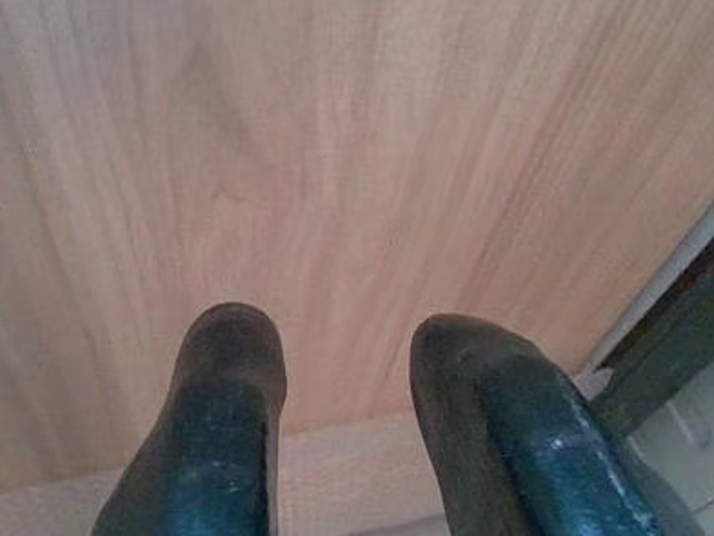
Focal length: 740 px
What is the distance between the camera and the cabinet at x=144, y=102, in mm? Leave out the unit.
224

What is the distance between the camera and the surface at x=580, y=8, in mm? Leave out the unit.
255

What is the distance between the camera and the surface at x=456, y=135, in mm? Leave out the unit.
287

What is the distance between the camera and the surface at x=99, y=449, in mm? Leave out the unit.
397

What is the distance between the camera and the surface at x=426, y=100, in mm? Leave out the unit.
266

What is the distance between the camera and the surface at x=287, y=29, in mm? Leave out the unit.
222

